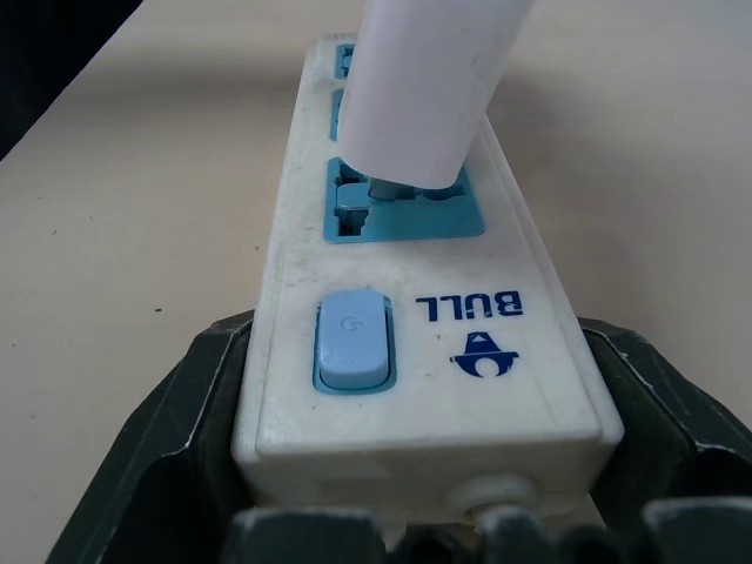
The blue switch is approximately 0.5 in in width.
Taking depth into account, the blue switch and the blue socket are 1.4 in apart.
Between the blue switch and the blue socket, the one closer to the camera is the blue switch.
